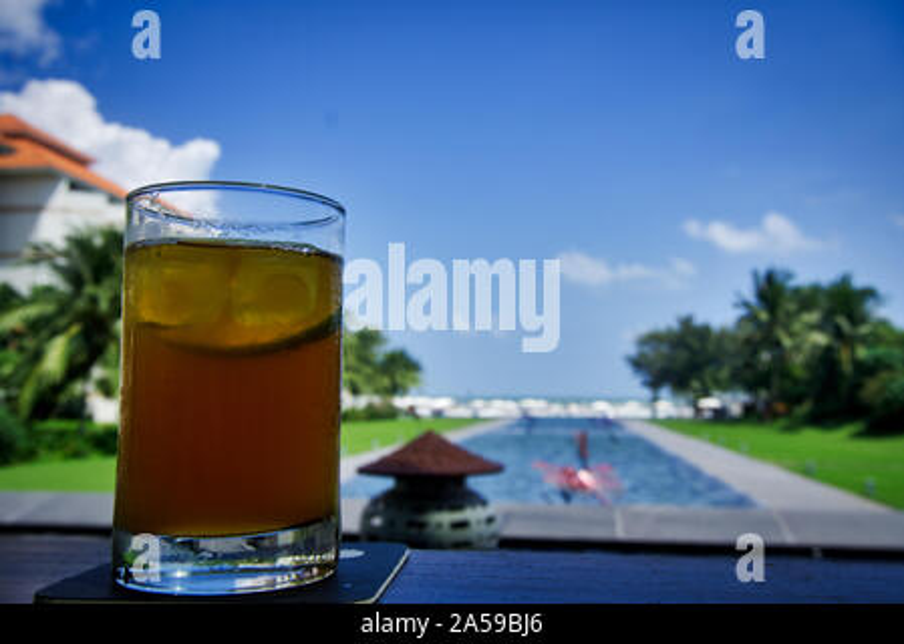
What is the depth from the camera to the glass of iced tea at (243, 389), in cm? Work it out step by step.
Edge pixels: (227, 180), (219, 595)
Actual size across the view ≈ 35.6 cm
Size in the image = √((227 − 219)² + (595 − 180)²) = 415 px
Focal length ≈ 700 px
Distance = focal length × actual size ÷ size in the image = 700 × 35.6 ÷ 415 = 60.0 cm
